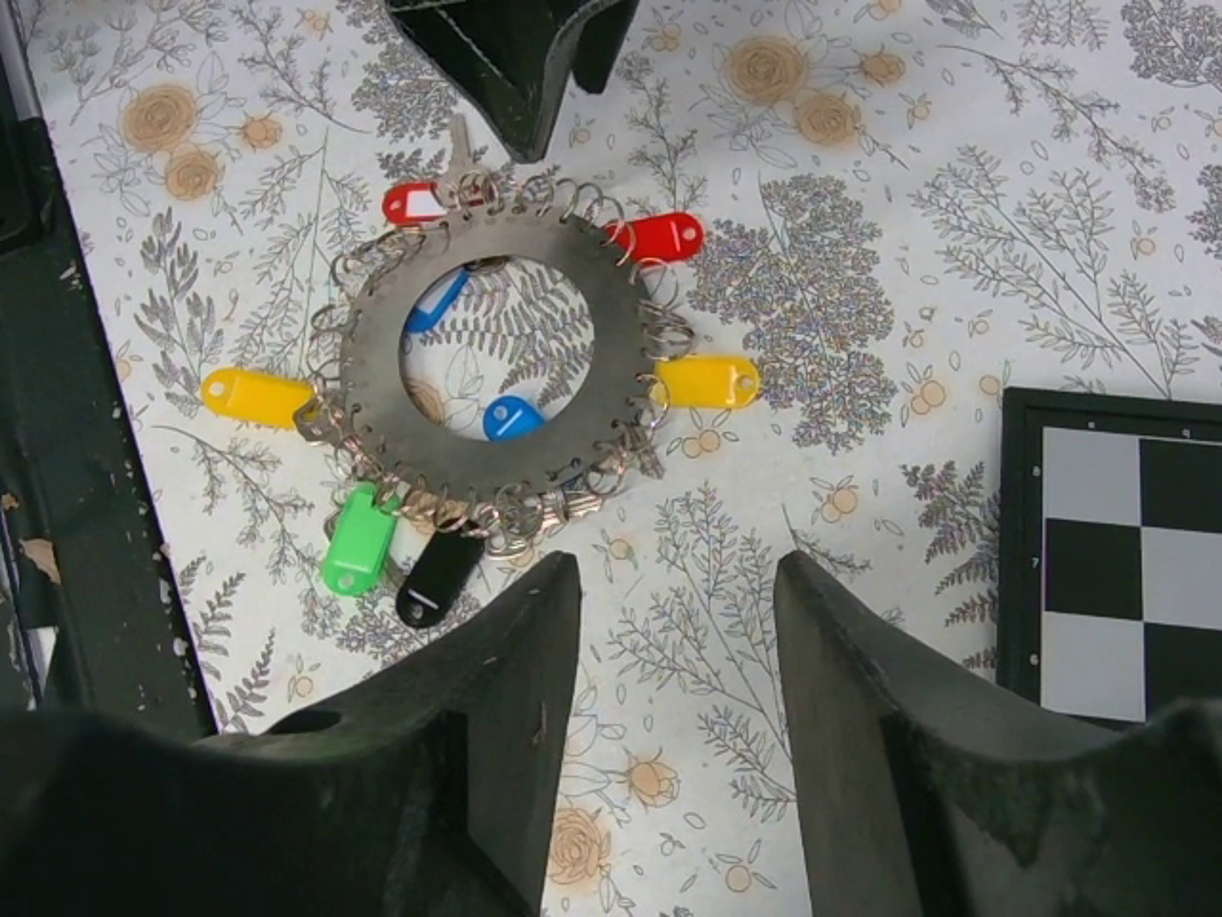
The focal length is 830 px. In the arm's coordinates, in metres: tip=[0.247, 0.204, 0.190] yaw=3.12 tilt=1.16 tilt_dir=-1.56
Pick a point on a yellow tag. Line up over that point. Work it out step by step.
Yellow tag: at (247, 396)
Going straight down, the gripper lands at: (712, 646)
Error right in the image ≈ -0.202 m
Error up in the image ≈ 0.108 m
Image right, in the arm's axes = (cos(yaw), sin(yaw)) = (cos(3.12), sin(3.12)) = (-1.000, 0.022)
Image up, in the arm's axes = (-sin(yaw), cos(yaw)) = (-0.022, -1.000)
Move = error right · image right + error up · image up = -0.202 · (-1.000, 0.022) + 0.108 · (-0.022, -1.000) = (0.200, -0.112) m
Goal = tip + move = (0.247, 0.204) + (0.200, -0.112) = (0.447, 0.092) m
Distance to move = √(0.200² + (-0.112)²) = 0.229 m
Lined up before the move (within 0.02 m)? 0.229 ≥ 0.02, so no
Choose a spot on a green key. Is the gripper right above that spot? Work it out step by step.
Green key: at (365, 526)
Going straight down, the gripper lands at: (712, 646)
Error right in the image ≈ -0.142 m
Error up in the image ≈ 0.048 m
Image right, in the arm's axes = (cos(yaw), sin(yaw)) = (cos(3.12), sin(3.12)) = (-1.000, 0.022)
Image up, in the arm's axes = (-sin(yaw), cos(yaw)) = (-0.022, -1.000)
Move = error right · image right + error up · image up = -0.142 · (-1.000, 0.022) + 0.048 · (-0.022, -1.000) = (0.141, -0.051) m
Goal = tip + move = (0.247, 0.204) + (0.141, -0.051) = (0.388, 0.153) m
Distance to move = √(0.141² + (-0.051)²) = 0.150 m
Lined up (within 0.02 m)? 0.150 ≥ 0.02, so no
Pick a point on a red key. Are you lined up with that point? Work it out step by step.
Red key: at (669, 237)
Going straight down, the gripper lands at: (712, 646)
Error right in the image ≈ -0.017 m
Error up in the image ≈ 0.178 m
Image right, in the arm's axes = (cos(yaw), sin(yaw)) = (cos(3.12), sin(3.12)) = (-1.000, 0.022)
Image up, in the arm's axes = (-sin(yaw), cos(yaw)) = (-0.022, -1.000)
Move = error right · image right + error up · image up = -0.017 · (-1.000, 0.022) + 0.178 · (-0.022, -1.000) = (0.013, -0.178) m
Goal = tip + move = (0.247, 0.204) + (0.013, -0.178) = (0.260, 0.026) m
Distance to move = √(0.013² + (-0.178)²) = 0.178 m
Lined up (within 0.02 m)? 0.178 ≥ 0.02, so no
